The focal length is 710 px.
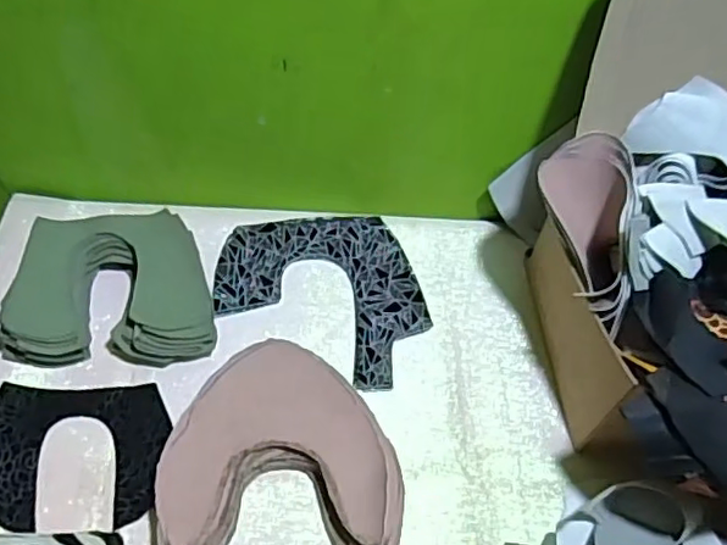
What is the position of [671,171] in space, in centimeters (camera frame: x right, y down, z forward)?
(24.3, -8.0, 57.5)

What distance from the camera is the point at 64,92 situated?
604mm

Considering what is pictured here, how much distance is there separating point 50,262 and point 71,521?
21.4 centimetres

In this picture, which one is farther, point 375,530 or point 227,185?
point 227,185

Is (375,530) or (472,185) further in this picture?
(472,185)

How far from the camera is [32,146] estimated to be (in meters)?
0.654

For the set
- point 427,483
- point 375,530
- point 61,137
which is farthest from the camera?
point 61,137

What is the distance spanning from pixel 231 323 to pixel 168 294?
0.199ft

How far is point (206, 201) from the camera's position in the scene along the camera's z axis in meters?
0.690

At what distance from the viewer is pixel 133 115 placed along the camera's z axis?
618 mm

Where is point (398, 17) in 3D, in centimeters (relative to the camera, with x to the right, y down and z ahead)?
(2.6, -19.5, 54.8)

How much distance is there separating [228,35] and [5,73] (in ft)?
0.663

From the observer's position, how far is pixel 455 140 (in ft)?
2.118

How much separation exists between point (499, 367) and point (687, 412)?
181mm

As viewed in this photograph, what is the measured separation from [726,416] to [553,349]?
6.89 inches

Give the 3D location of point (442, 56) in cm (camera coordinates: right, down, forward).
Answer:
(6.3, -17.3, 57.7)

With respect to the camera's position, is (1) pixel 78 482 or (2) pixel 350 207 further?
(2) pixel 350 207

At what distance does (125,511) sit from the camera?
514 millimetres

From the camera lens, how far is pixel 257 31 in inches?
21.63

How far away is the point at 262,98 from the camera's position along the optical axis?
23.69 inches

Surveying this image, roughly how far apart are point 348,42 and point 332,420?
295 mm

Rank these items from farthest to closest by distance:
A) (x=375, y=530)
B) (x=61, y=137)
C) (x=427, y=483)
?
(x=61, y=137), (x=427, y=483), (x=375, y=530)

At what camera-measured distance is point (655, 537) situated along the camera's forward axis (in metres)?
0.529
